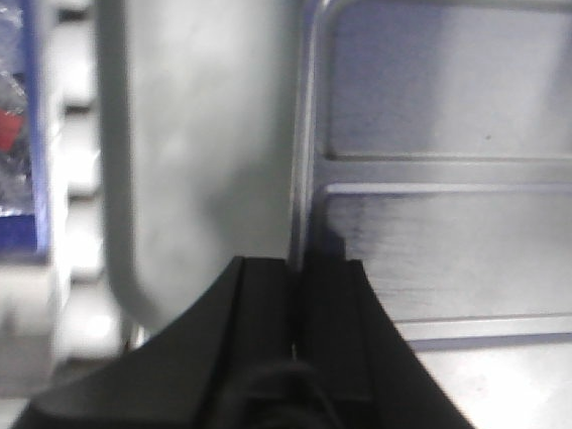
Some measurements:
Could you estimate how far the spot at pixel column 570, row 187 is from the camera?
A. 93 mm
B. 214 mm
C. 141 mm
C
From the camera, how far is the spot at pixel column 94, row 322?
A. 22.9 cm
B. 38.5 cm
A
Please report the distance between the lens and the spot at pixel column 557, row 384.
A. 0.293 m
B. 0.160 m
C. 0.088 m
B
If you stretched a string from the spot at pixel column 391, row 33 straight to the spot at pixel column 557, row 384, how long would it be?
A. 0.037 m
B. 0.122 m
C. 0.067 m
B
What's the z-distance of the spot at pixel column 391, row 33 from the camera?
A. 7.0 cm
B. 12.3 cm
B
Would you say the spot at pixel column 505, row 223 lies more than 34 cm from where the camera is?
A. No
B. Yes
A
